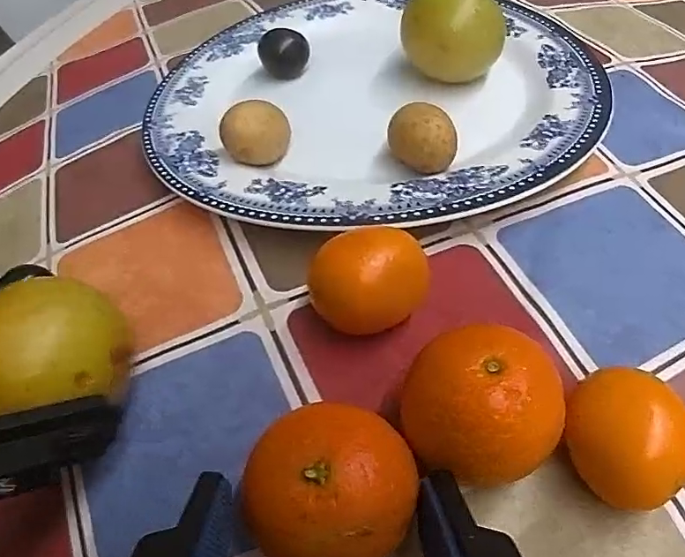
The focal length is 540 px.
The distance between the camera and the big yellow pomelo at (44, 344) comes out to 4.8 inches.
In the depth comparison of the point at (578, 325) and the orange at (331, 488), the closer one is the orange at (331, 488).
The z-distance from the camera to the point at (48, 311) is 5.0 inches.
